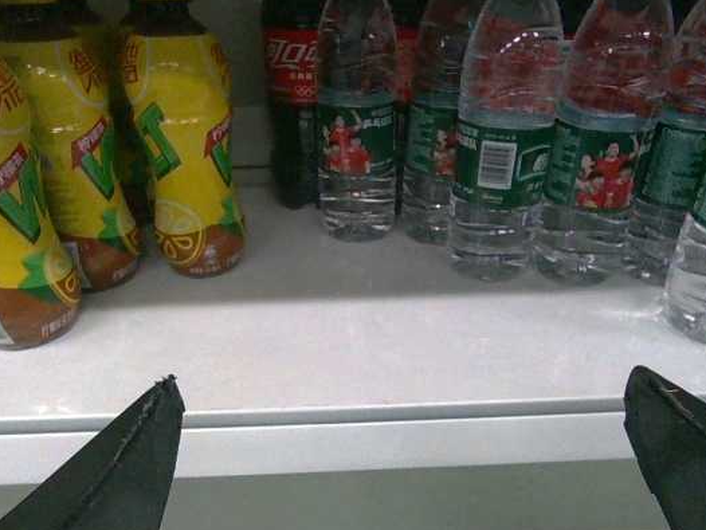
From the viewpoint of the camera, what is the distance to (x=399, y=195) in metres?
0.482

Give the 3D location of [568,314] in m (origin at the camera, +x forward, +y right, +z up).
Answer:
(0.368, 0.148, -0.034)

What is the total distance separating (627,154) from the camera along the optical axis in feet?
1.127

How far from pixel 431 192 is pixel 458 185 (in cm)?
5.3

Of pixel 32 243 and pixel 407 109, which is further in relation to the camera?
pixel 407 109

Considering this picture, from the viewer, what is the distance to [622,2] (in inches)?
12.48

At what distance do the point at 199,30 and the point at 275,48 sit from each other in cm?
11.3

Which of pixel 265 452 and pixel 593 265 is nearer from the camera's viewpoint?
pixel 265 452

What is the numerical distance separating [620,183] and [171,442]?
13.46 inches

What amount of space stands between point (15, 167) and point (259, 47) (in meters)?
0.277

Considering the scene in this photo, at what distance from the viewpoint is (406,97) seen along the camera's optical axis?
1.397ft

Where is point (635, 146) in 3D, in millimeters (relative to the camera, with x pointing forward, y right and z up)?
(342, 179, 75)

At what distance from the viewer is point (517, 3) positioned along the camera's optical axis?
326 millimetres

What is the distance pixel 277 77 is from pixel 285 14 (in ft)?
0.166

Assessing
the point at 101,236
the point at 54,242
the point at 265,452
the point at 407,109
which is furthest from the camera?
the point at 407,109

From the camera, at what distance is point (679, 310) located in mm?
344

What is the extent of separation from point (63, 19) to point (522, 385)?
0.366m

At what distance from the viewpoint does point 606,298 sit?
0.384 metres

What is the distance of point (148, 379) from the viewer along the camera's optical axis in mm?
313

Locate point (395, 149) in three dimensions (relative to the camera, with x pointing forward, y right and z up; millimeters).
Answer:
(439, 34, 93)

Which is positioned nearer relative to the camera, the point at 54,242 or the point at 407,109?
the point at 54,242

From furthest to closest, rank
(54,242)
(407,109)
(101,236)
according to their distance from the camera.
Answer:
(407,109) > (101,236) > (54,242)

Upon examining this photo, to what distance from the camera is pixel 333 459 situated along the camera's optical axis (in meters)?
0.289
